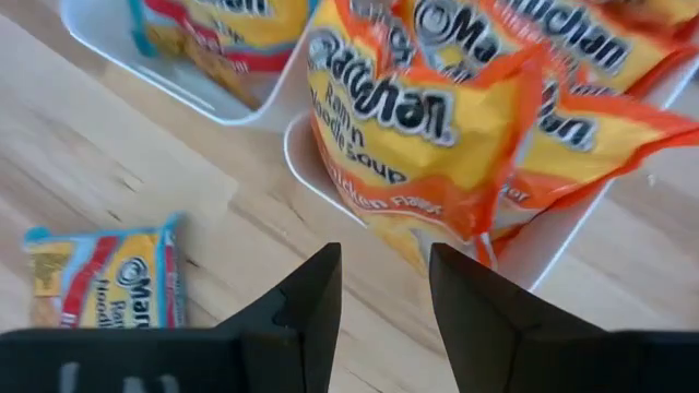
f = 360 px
<question>does pixel (327, 273) exceed 0.1m in distance from the camera</question>
<answer>no</answer>
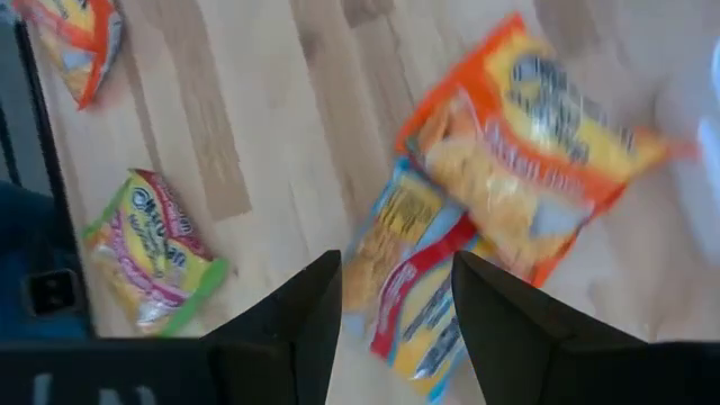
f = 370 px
<question>does pixel (174, 53) exceed 0.7m in distance from the camera</question>
<answer>no</answer>
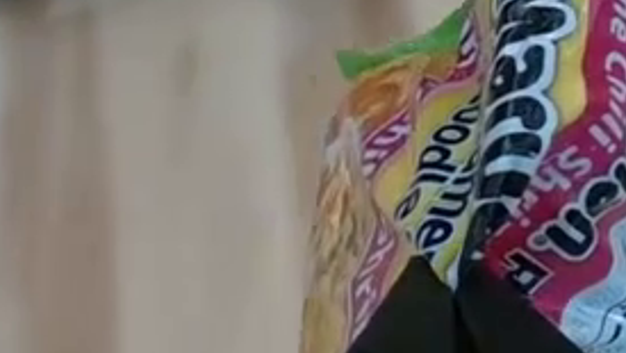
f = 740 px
<question>does pixel (101, 313) exceed 0.2m in distance from the camera</question>
<answer>yes</answer>
